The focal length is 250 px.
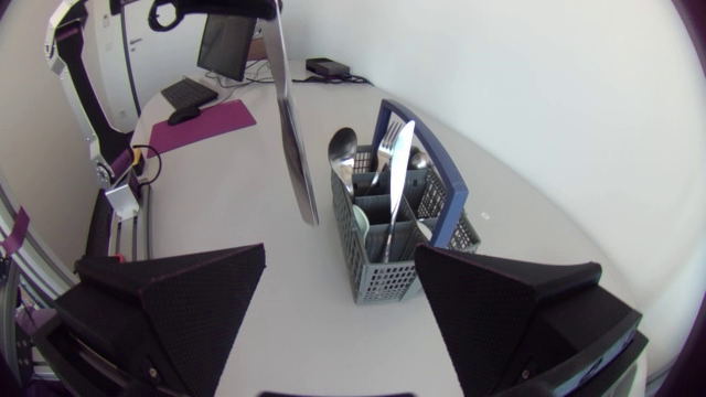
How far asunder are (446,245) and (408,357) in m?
0.166

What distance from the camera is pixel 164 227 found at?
0.384 m

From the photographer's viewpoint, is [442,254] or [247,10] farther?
[247,10]

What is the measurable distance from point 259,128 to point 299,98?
0.255 meters

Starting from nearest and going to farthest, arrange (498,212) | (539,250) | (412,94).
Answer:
(539,250) → (498,212) → (412,94)

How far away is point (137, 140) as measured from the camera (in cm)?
61.4

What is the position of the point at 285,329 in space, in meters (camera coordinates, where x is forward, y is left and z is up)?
(0.284, 0.076, -0.188)

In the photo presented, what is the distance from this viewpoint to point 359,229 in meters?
0.276

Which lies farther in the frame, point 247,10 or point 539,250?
point 539,250

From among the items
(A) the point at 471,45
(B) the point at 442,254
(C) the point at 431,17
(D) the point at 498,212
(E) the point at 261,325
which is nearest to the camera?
(B) the point at 442,254

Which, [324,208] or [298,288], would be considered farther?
[324,208]

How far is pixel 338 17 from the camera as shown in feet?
3.557

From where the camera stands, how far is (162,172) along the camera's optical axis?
504 mm

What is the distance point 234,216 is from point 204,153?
25.5 cm

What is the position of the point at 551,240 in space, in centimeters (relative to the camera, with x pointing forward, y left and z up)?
(41.7, -47.6, -12.6)

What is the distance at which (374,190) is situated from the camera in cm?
38.1

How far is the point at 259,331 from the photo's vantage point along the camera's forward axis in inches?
10.89

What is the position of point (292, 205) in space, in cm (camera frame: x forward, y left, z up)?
(46.0, 9.3, -3.7)

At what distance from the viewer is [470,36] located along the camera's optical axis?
596 millimetres

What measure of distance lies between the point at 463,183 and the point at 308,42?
1548 mm

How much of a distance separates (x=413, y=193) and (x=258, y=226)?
0.268 m

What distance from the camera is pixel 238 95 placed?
0.888 metres

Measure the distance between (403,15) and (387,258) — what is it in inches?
34.89
